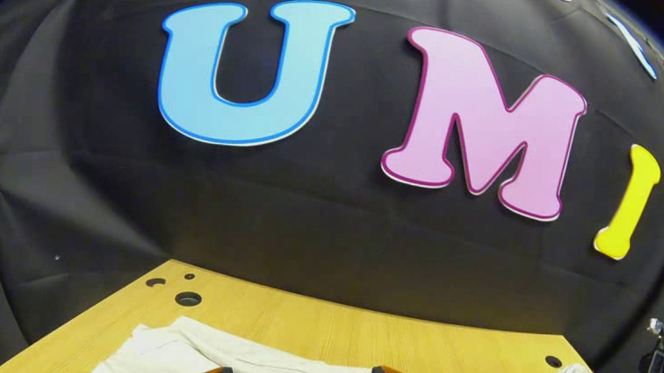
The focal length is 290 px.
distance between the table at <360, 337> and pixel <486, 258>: 12 inches
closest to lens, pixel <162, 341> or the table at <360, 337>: pixel <162, 341>
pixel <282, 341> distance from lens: 16 inches
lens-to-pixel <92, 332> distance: 11 inches
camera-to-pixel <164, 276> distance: 21 inches
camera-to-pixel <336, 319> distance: 20 inches
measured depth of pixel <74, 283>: 19 inches
